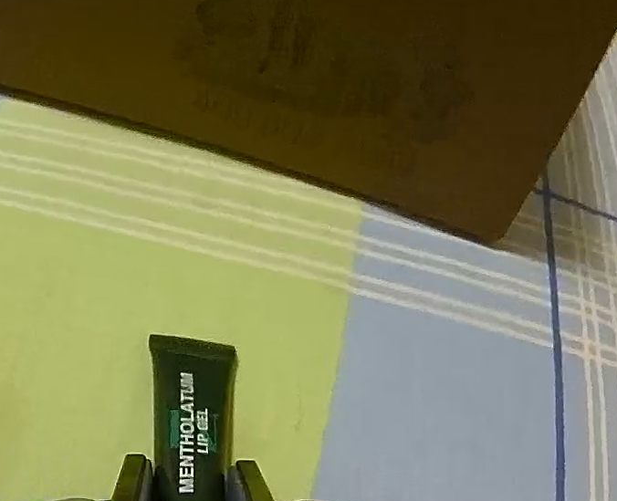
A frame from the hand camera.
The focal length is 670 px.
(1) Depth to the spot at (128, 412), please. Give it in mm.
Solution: 179 mm
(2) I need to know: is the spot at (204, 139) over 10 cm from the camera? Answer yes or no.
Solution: yes
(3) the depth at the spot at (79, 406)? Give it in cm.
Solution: 17.7 cm
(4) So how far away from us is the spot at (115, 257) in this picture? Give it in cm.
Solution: 21.3 cm
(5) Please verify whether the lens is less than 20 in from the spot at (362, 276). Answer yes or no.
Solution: yes
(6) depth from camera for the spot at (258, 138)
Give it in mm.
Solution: 243 mm
